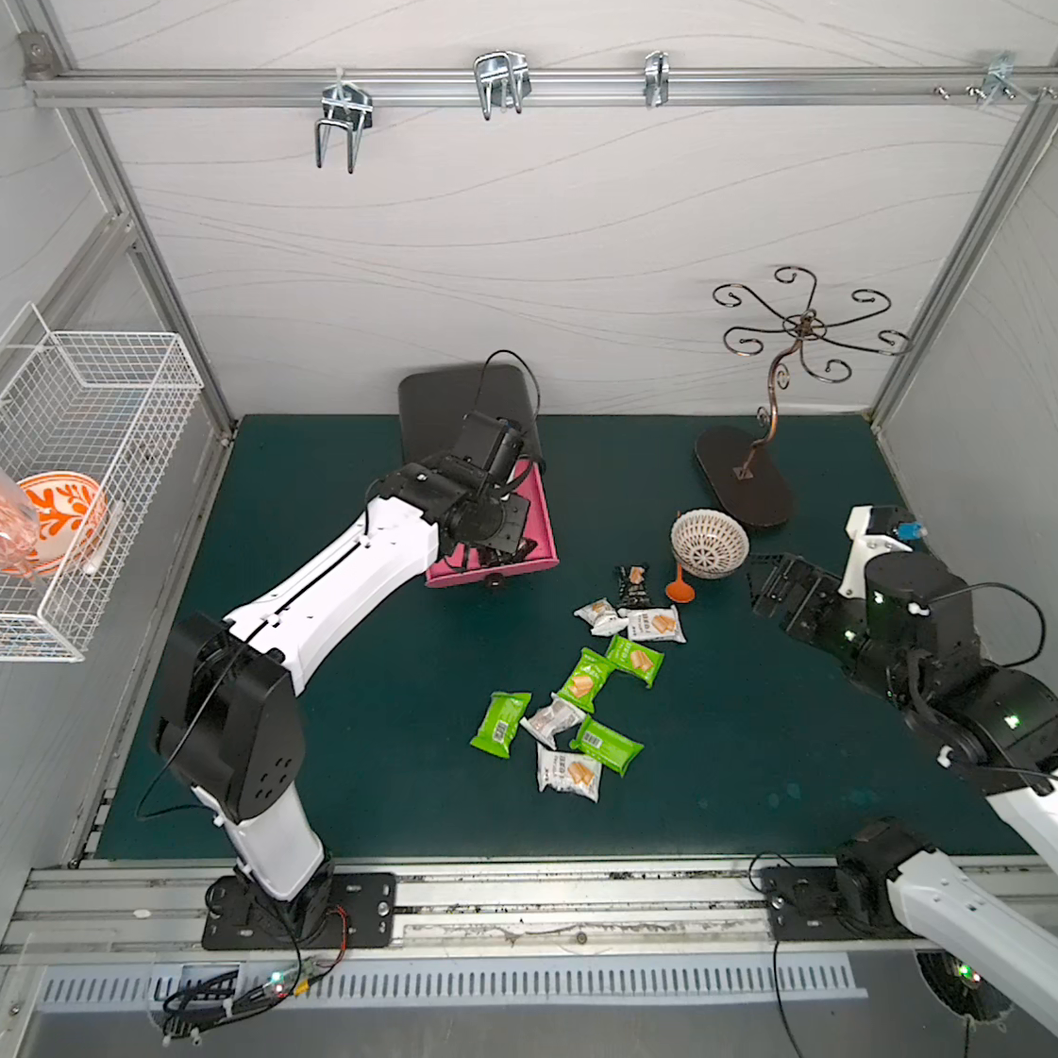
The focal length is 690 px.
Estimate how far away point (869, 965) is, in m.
0.73
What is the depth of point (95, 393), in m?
0.83
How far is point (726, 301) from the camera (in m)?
0.94
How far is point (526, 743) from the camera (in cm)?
86.3
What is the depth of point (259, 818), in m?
0.49
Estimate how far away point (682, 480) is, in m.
1.16
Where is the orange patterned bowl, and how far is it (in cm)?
(71, 509), 68.6 cm
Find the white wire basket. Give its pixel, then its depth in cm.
(50, 463), 75.5 cm
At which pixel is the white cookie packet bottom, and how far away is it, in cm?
(567, 772), 82.7 cm
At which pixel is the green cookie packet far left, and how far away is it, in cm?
(495, 732), 85.6 cm
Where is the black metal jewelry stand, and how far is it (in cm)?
(757, 497), 111.0 cm
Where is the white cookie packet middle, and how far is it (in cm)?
(559, 716), 87.6 cm
